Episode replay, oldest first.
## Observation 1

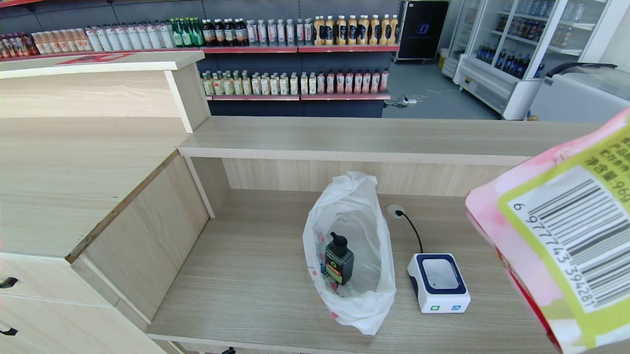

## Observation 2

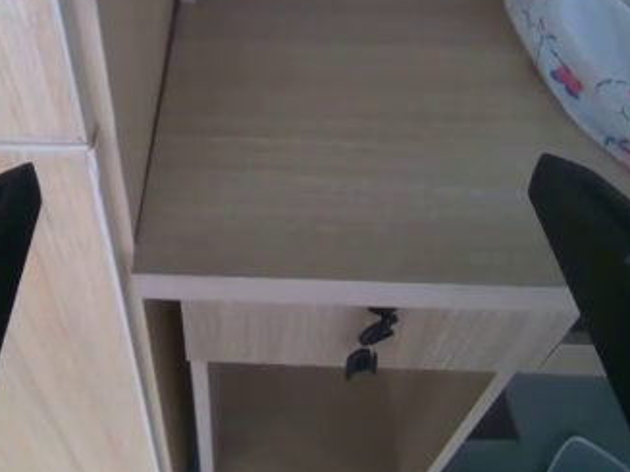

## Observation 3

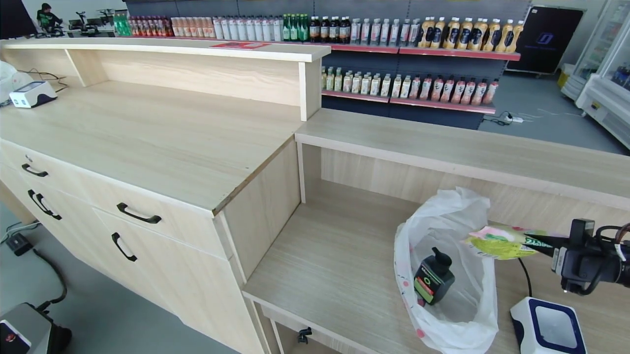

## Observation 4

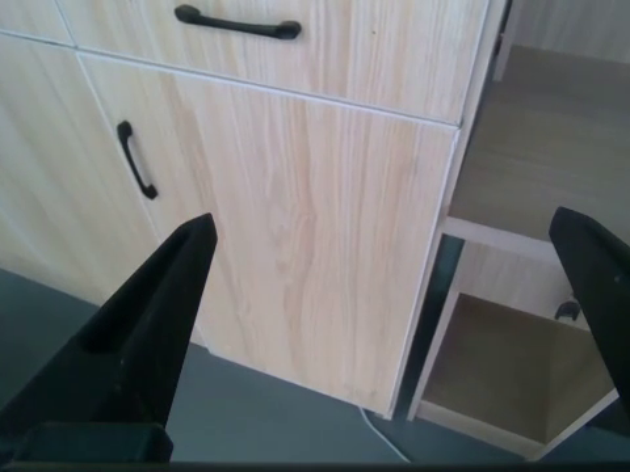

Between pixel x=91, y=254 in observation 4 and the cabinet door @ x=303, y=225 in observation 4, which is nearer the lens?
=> The cabinet door @ x=303, y=225 in observation 4.
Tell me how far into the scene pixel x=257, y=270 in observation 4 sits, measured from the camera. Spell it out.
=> Seventy-five centimetres.
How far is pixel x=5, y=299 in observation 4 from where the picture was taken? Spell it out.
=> One hundred fifty-eight centimetres.
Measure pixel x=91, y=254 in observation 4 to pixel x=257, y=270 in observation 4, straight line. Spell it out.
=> Fifty-four centimetres.
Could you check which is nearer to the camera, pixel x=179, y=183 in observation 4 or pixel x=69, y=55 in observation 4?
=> Pixel x=69, y=55 in observation 4.
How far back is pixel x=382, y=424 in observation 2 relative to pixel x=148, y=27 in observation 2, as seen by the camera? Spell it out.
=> Fifty-three centimetres.
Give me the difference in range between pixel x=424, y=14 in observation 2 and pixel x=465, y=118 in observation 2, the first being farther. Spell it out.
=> Nine centimetres.
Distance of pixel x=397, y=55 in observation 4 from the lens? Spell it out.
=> Thirty-eight centimetres.
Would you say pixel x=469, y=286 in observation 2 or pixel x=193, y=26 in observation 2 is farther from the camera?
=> Pixel x=193, y=26 in observation 2.
